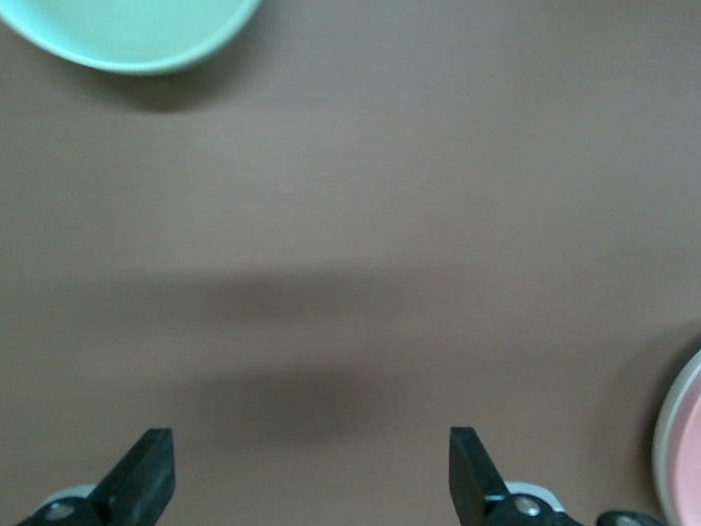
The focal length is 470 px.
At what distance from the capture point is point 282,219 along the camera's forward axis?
28.4 cm

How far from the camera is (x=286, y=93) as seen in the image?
0.276 m

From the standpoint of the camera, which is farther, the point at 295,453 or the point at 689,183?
the point at 689,183

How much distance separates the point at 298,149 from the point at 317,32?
0.069 meters

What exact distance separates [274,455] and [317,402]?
43 mm

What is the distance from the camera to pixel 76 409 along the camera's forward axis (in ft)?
0.891

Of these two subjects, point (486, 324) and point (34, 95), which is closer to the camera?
point (34, 95)

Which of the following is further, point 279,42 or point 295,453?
point 295,453

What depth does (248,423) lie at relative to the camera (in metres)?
0.293

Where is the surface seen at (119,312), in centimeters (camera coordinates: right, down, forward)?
(-13.4, 2.9, 27.1)

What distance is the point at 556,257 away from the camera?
0.321 meters

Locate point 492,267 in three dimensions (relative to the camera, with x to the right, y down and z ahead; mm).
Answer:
(93, 3, 313)

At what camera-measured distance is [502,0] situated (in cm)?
29.4

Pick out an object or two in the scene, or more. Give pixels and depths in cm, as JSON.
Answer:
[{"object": "green bowl", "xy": [119, 5], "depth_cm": 24.4}]

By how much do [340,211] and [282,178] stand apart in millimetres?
40

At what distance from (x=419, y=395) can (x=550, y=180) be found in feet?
0.546

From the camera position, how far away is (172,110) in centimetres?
26.5

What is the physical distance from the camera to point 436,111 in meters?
0.294
